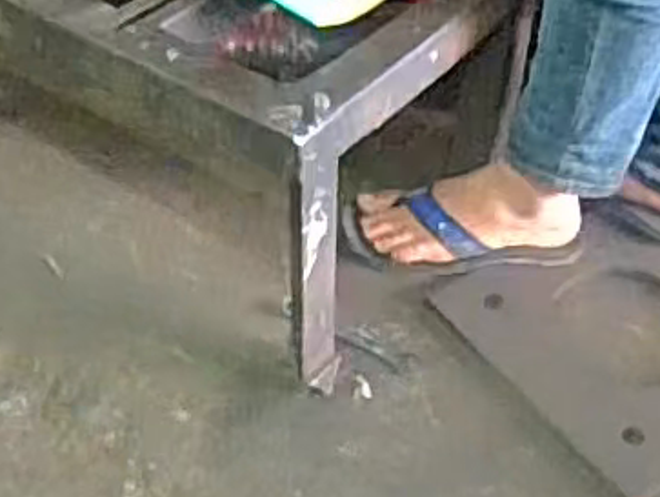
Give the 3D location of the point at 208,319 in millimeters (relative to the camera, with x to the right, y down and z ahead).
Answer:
(-125, 73, 1143)

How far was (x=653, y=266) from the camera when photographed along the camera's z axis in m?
1.19

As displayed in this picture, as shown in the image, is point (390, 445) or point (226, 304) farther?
point (226, 304)

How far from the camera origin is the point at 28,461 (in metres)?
1.03

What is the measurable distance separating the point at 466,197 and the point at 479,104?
0.10 metres

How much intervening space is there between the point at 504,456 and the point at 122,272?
1.521 feet

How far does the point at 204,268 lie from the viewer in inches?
47.33

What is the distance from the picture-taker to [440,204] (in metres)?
1.18

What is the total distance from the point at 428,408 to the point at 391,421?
38 mm

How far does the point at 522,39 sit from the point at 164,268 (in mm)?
457

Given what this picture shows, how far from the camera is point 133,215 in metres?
1.28

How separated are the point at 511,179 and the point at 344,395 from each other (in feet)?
0.95

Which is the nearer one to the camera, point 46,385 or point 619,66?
point 619,66

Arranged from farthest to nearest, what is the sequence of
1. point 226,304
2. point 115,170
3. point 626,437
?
point 115,170
point 226,304
point 626,437

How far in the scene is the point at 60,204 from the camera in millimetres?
1298

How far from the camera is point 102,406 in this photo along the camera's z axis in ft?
3.51

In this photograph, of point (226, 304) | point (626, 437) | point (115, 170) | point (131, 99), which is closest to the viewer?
point (131, 99)

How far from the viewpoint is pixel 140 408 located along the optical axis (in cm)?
106.5

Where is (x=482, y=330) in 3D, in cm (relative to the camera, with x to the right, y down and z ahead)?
(15.7, 8.4, 113.0)

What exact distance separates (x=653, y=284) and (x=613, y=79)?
293 millimetres

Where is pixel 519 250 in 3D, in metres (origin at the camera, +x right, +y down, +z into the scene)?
(0.204, 0.002, 1.179)

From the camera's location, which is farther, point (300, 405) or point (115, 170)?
point (115, 170)

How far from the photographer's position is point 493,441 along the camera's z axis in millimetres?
1042
